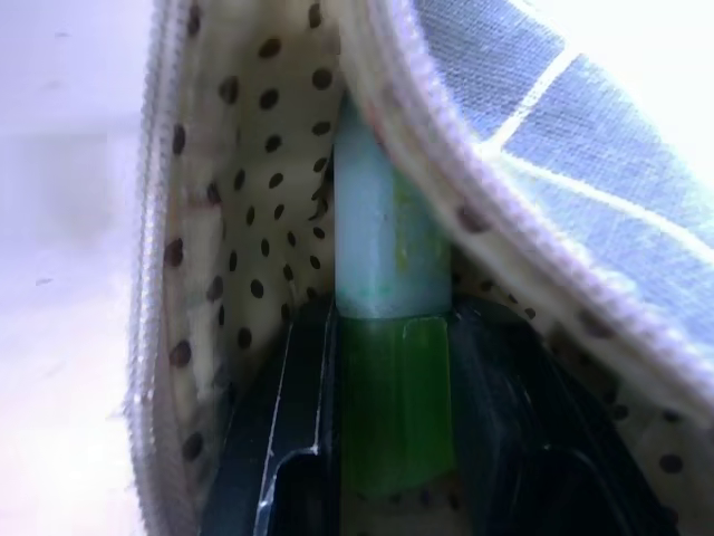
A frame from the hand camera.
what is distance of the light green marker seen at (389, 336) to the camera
Around 83 mm.
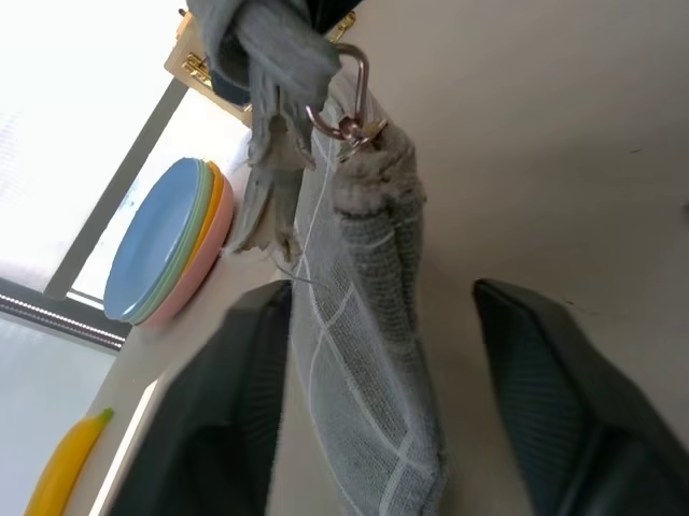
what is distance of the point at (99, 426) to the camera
Around 477 mm.
